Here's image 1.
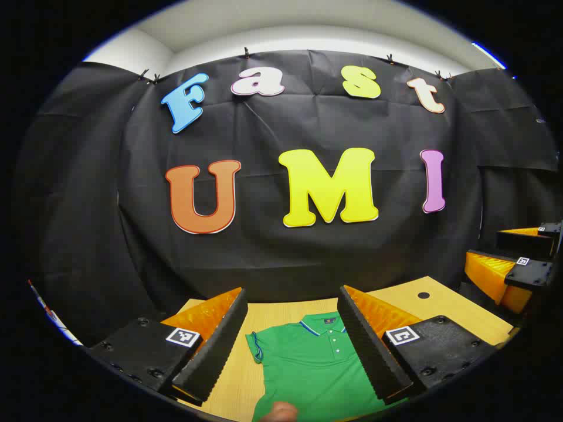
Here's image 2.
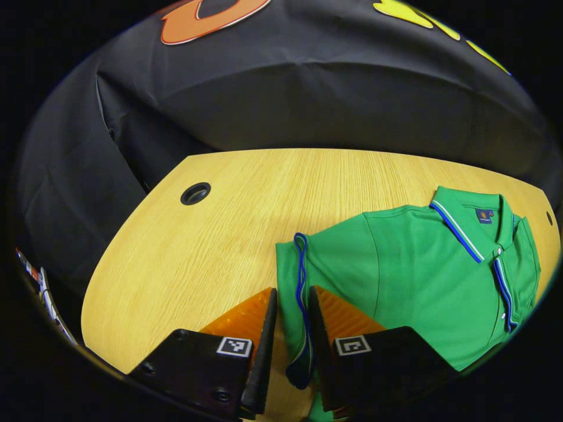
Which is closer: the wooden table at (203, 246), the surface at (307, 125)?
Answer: Looks like the wooden table at (203, 246).
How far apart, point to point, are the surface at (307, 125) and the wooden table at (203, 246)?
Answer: 10.1 in or so.
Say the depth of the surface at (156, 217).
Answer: About 9.7 in.
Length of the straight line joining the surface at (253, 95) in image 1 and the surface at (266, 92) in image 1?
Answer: That's roughly 2.3 in.
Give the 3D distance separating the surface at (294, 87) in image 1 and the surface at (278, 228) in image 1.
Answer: Close to 26.4 in.
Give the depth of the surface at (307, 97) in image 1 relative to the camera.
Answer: 24.9 in or so.
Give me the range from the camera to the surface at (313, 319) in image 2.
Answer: It's about 3.9 in away.
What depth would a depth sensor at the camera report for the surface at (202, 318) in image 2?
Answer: It's about 5.2 in away.
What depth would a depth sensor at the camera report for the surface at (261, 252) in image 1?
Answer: Depth: 25.0 in.
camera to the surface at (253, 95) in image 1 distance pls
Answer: I'd say 25.2 in.
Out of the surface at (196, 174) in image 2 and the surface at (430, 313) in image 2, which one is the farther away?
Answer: It would be the surface at (196, 174) in image 2.
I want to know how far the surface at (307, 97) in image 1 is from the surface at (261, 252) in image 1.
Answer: Straight line: 28.0 in.
